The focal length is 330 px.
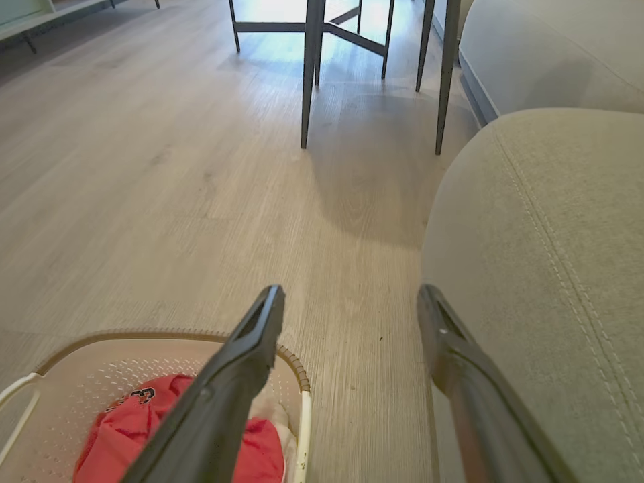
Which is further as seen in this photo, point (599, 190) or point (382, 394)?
point (382, 394)

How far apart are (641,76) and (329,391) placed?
2.149ft

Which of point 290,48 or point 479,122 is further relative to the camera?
point 290,48

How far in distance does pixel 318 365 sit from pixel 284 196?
0.43 meters

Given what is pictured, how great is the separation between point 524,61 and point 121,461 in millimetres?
1041

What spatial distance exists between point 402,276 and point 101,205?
0.71m

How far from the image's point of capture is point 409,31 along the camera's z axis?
5.842 ft

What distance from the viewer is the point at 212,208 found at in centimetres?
78.5

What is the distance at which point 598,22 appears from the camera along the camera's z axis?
0.60m

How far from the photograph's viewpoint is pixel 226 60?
1.52 metres

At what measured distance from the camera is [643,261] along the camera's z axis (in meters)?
0.17

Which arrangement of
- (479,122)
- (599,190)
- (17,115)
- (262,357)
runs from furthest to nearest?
(17,115), (479,122), (599,190), (262,357)

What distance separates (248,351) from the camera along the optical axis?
0.08 m

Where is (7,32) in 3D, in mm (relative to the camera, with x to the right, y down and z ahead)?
(-1231, -818, 1309)

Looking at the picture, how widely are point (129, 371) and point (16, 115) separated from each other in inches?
51.10

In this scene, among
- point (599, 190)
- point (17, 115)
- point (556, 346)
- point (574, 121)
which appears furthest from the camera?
point (17, 115)

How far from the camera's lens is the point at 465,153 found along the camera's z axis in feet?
1.21

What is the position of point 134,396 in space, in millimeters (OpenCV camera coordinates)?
(-219, 181, 400)

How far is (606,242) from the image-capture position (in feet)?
0.63

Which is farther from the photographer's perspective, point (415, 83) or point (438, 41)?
point (438, 41)

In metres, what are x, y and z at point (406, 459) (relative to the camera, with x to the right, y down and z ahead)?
(0.106, 0.274, 0.406)

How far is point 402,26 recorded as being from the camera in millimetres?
1844

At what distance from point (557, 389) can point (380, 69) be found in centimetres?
147.1
